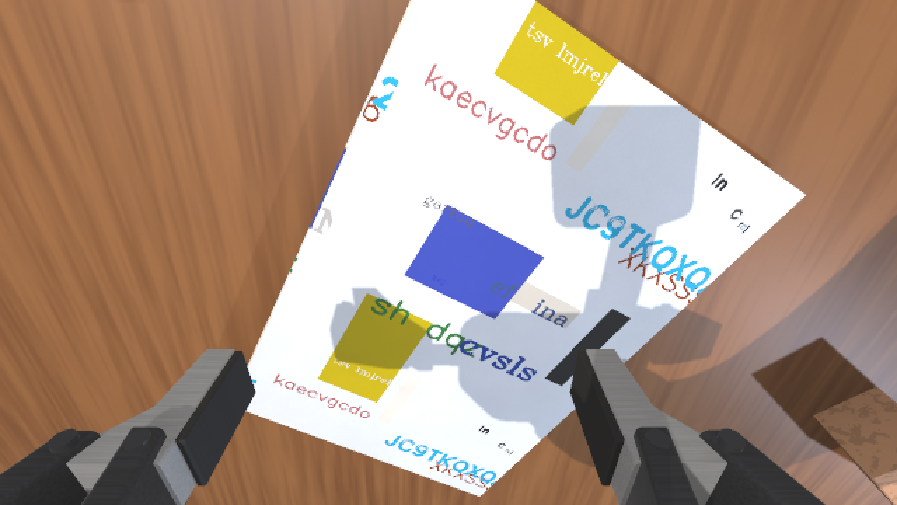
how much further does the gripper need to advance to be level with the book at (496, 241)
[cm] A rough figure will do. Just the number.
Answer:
7
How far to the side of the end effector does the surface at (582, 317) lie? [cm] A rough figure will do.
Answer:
7 right
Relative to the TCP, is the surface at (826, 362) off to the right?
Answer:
yes
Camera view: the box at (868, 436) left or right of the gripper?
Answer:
right
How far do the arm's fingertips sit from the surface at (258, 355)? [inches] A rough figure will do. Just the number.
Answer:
5
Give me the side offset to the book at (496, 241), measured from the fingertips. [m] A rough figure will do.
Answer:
0.03 right
